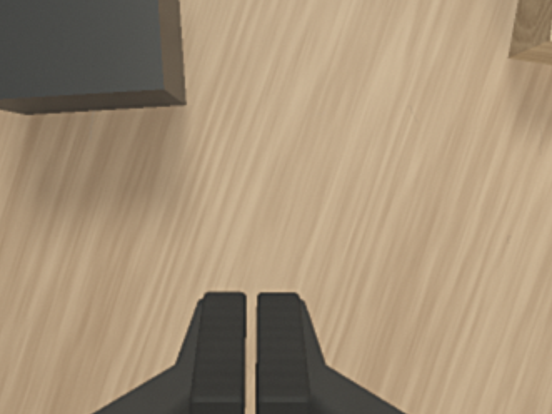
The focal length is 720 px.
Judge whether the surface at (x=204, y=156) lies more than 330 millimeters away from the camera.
no

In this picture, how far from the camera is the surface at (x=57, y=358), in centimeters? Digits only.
21.3

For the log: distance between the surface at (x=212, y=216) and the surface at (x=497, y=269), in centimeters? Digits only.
8.6

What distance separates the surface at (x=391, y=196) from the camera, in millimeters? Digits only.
211

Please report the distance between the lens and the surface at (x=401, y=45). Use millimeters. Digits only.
208

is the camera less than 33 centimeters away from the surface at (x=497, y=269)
yes

